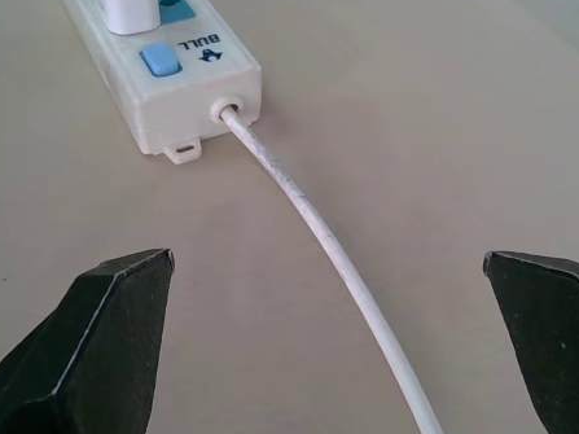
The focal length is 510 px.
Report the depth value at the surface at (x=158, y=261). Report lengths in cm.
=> The surface at (x=158, y=261) has a depth from the camera of 9.7 centimeters.
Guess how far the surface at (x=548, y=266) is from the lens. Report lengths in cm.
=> The depth of the surface at (x=548, y=266) is 8.1 centimeters.
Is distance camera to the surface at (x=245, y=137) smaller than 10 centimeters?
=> no
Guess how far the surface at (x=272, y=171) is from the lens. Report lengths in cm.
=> From the viewpoint of this photo, the surface at (x=272, y=171) is 20.8 centimeters away.
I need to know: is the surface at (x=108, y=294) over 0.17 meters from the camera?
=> no
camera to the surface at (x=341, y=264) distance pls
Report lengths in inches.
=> Along the camera's viewing axis, the surface at (x=341, y=264) is 6.7 inches out.
